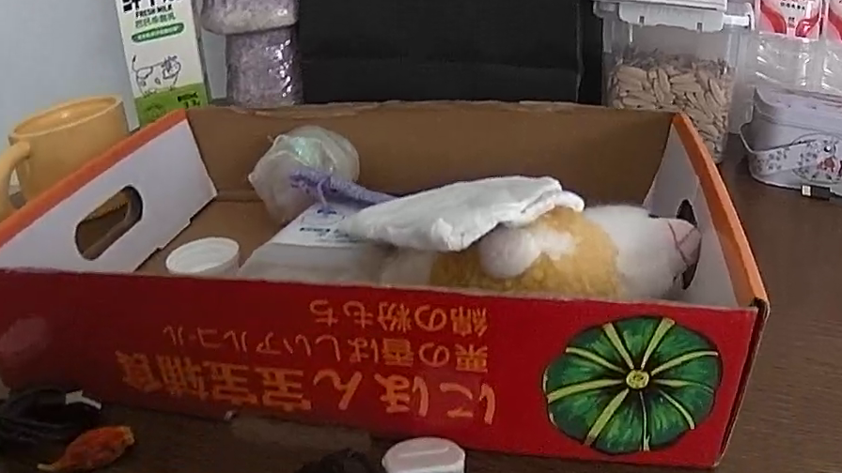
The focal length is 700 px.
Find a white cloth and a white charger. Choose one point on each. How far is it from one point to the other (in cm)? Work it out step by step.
White cloth: pixel (470, 212), depth ≈ 22.3 cm
White charger: pixel (425, 463), depth ≈ 23.2 cm
Offset in the image plane ≈ 8.4 cm
Depth offset = 23.2 - 22.3 = 0.9 cm
Total distance = √(offset in the image plane² + depth offset²) = √(8.4² + 0.9²) = 8.4 cm
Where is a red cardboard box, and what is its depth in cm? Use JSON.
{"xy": [348, 372], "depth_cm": 24.2}
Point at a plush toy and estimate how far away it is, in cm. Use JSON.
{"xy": [564, 250], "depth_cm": 23.3}
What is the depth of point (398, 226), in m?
0.241
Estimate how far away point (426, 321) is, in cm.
22.3
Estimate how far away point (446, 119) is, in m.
0.410
